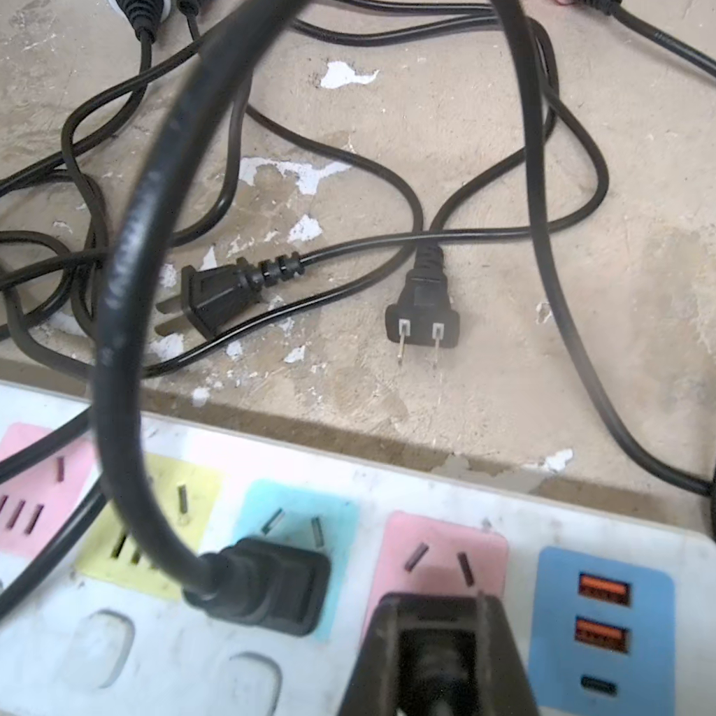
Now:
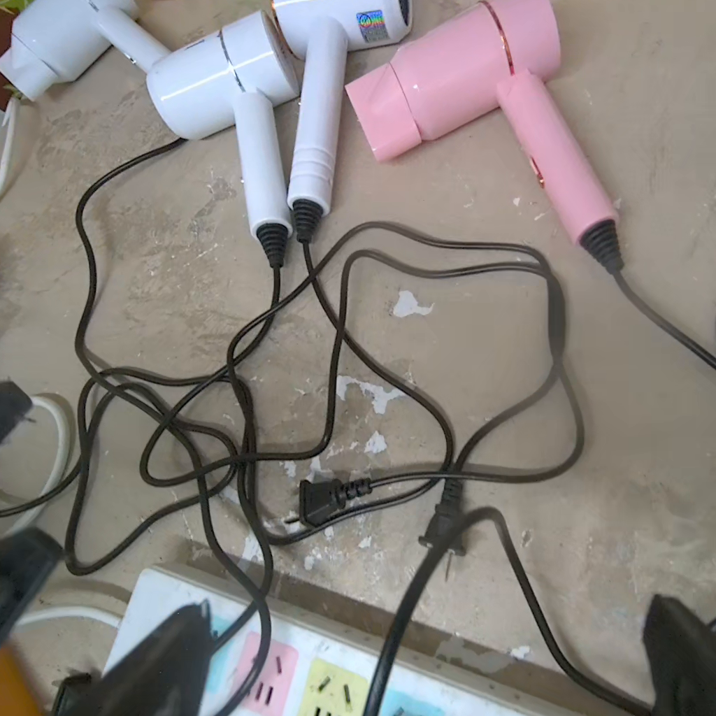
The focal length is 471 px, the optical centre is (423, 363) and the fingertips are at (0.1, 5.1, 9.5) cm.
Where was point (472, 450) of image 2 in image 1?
[450, 216]
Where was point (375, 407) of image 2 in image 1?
[301, 188]
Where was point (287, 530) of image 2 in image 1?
[162, 354]
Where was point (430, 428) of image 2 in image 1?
[387, 202]
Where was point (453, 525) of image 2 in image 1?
[436, 296]
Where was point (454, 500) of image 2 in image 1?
[434, 266]
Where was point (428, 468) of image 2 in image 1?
[388, 236]
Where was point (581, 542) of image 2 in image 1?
[622, 306]
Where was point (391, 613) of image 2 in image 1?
[339, 432]
